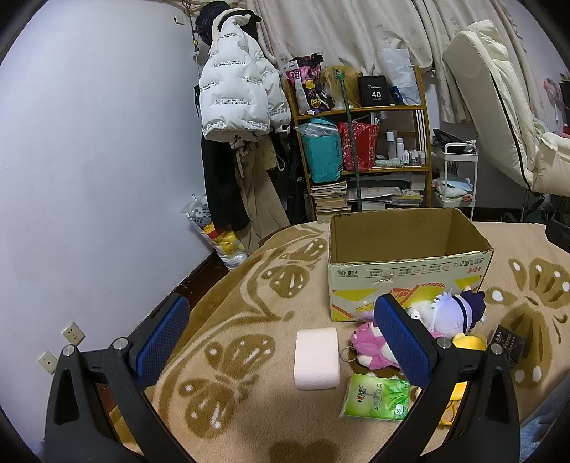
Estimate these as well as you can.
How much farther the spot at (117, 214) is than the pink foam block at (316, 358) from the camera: fifty-seven centimetres.
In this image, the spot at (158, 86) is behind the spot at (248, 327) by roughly fifty-two centimetres.
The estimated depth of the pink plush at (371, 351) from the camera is twenty-two centimetres.
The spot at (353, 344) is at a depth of twenty-four centimetres.
